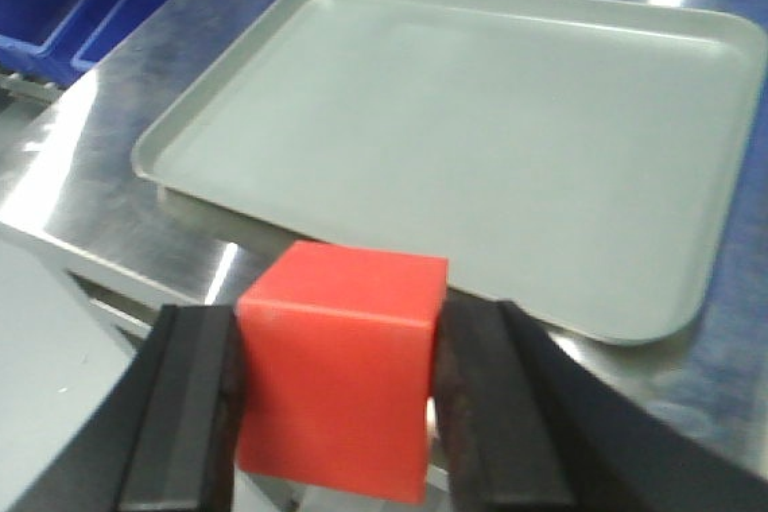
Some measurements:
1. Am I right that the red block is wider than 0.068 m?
Nope.
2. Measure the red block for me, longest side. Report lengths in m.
0.045 m.
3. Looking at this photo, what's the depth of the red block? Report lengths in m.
0.107 m.
